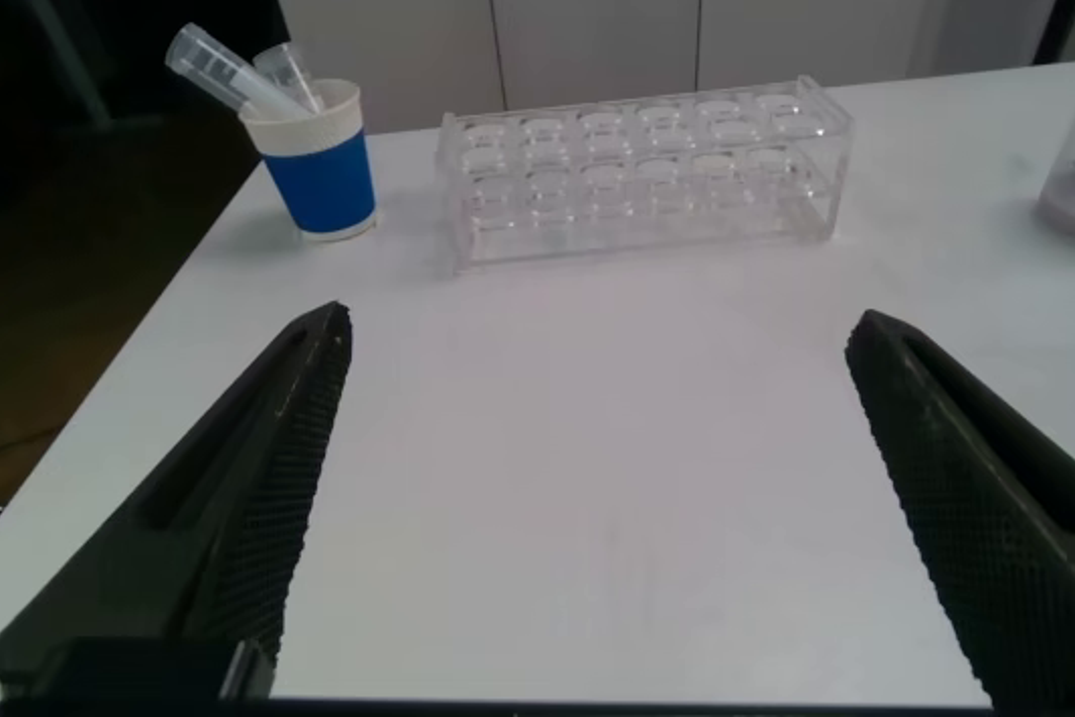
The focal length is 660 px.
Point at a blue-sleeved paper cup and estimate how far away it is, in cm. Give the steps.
Position in the image: (314, 148)
Opposite edges: (305, 119), (346, 238)
Size in the image = √((346 − 305)² + (238 − 119)²) = 126 px
Actual size ≈ 8.6 cm
Distance = focal length × actual size / size in the image = 660 × 8.6 / 126 = 45.0 cm
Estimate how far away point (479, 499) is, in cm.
28.2
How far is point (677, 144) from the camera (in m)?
0.38
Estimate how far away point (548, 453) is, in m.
0.30
